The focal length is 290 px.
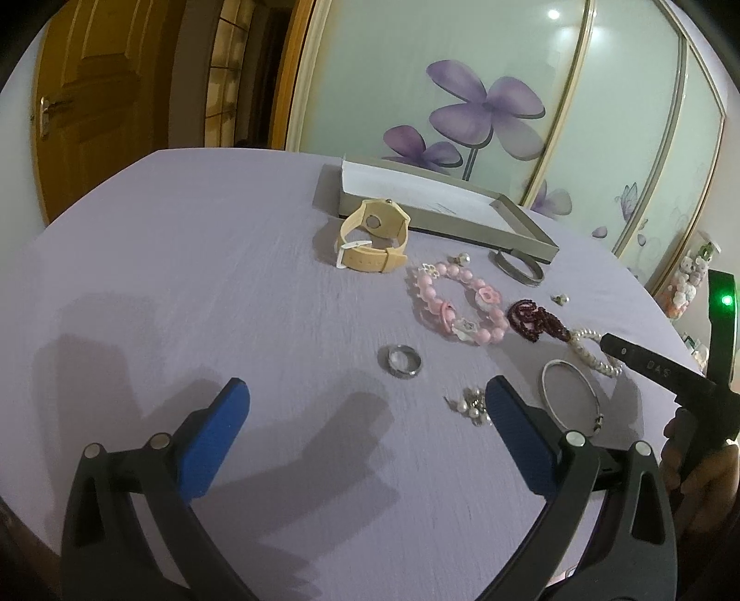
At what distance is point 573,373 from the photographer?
187 millimetres

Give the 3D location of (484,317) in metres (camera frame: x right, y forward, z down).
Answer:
(0.090, 0.211, 0.013)

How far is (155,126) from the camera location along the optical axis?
1054 mm

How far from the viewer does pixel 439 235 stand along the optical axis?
0.305m

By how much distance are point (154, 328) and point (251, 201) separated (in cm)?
18.6

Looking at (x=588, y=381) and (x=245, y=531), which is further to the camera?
(x=588, y=381)

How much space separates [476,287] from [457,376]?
98 mm

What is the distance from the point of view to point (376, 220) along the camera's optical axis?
255 mm

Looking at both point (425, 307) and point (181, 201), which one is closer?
point (425, 307)

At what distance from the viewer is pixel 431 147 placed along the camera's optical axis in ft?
2.497

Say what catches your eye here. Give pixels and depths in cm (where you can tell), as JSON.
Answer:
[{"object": "wooden door", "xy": [88, 101]}, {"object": "beige watch", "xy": [373, 236]}, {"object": "pink bead bracelet", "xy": [458, 303]}, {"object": "open grey box", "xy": [527, 222], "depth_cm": 39.0}, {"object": "silver ring", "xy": [399, 362]}, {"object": "thin silver bangle", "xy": [572, 390]}]

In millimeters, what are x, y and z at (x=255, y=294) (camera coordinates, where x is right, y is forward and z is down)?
(-75, 176, -5)

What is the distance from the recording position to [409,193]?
0.385 m

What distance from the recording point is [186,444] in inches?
2.41

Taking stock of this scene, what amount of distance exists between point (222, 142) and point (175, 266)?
10.466 ft

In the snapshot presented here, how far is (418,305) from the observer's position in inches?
8.07

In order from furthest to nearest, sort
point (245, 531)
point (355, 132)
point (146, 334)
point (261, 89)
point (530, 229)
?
1. point (261, 89)
2. point (355, 132)
3. point (530, 229)
4. point (146, 334)
5. point (245, 531)

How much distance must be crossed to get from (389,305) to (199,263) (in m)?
0.146
